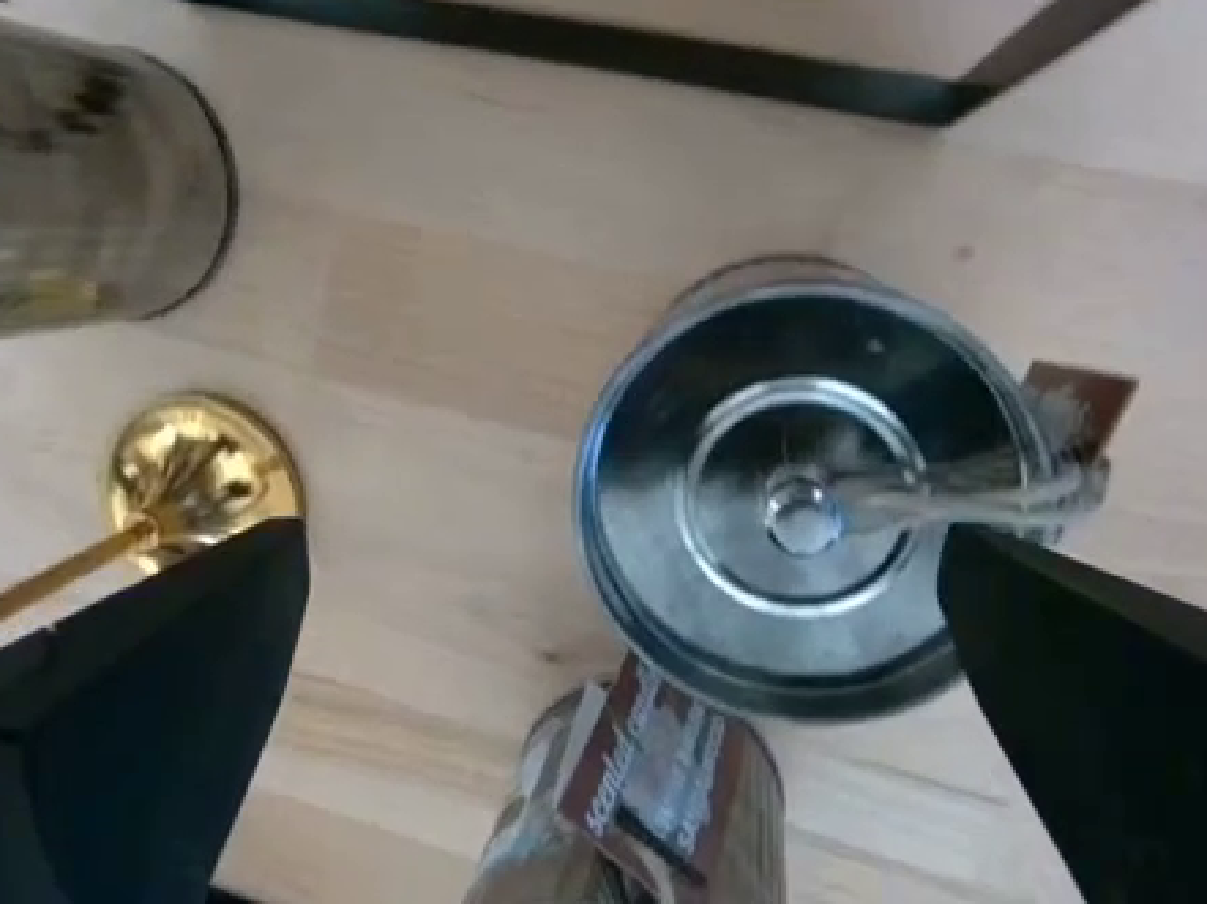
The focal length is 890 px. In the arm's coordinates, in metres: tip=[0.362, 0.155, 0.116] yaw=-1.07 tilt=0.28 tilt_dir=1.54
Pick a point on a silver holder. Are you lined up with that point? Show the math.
Silver holder: pixel (815, 506)
Spot straight below the gripper: (672, 465)
Error right in the picture ~ 0.023 m
Error up in the picture ~ -0.006 m
Picture right, in the arm's axes = (cos(yaw), sin(yaw)) = (cos(-1.07), sin(-1.07)) = (0.480, -0.877)
Picture up, in the arm's axes = (-sin(yaw), cos(yaw)) = (0.877, 0.480)
Move = error right * picture right + error up * picture up = 0.023 * (0.480, -0.877) + (-0.006) * (0.877, 0.480) = (0.006, -0.023) m
Goal = tip + move = (0.362, 0.155) + (0.006, -0.023) = (0.368, 0.132) m
Distance to move = sqrt(0.006**2 + (-0.023)**2) = 0.024 m
Lined up (within 0.02 m)? 0.024 >= 0.02, so no
